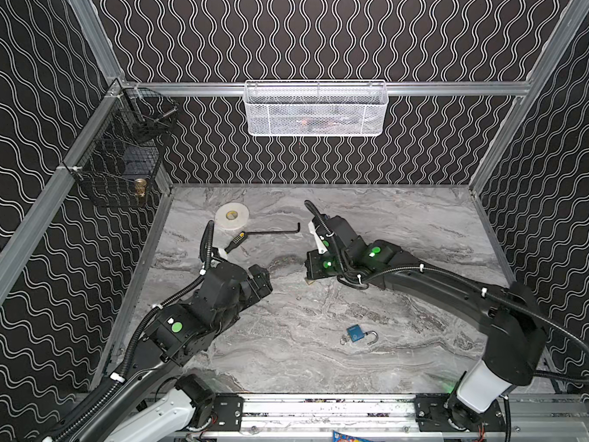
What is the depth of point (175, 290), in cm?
95.7
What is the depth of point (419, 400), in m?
0.768
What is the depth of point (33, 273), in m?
0.641
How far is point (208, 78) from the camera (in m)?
0.954
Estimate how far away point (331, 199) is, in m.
1.182
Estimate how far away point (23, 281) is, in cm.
63.0
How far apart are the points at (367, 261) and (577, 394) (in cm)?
68.2
